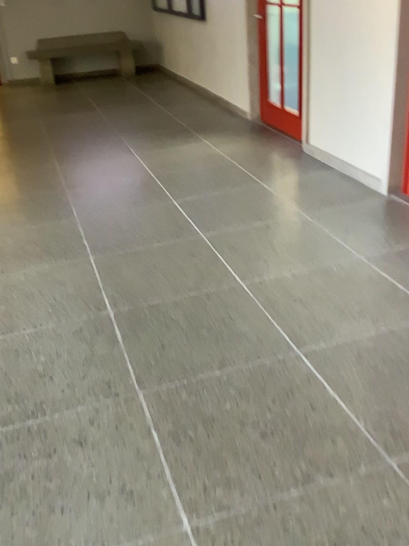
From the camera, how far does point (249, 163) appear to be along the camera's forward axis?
4.94 metres

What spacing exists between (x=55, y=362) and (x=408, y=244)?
2.01 m

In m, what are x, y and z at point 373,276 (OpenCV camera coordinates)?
(0.86, 0.01, 3.11)

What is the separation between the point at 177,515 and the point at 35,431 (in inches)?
26.6

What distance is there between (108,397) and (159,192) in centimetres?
233

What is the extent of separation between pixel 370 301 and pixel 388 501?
3.92 feet

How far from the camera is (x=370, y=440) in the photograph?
2082mm

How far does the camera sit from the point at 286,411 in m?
2.25

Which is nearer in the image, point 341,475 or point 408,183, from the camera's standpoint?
point 341,475

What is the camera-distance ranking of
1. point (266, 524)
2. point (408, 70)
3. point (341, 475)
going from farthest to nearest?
point (408, 70)
point (341, 475)
point (266, 524)

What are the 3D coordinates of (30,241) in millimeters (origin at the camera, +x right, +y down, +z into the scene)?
(-1103, -201, 3861)

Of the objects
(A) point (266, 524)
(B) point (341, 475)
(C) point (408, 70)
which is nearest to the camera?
(A) point (266, 524)

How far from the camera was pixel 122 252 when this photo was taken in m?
3.59

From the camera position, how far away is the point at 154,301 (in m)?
3.04

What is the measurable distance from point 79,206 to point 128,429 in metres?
2.43

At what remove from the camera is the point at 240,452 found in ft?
6.84

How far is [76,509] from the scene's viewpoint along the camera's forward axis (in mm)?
1915

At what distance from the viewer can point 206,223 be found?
387cm

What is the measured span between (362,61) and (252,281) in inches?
75.1

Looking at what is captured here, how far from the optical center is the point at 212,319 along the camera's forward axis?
9.38 feet

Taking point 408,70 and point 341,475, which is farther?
point 408,70

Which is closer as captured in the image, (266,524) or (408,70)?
(266,524)

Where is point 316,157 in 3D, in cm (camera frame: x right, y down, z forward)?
(91, -94, 493)
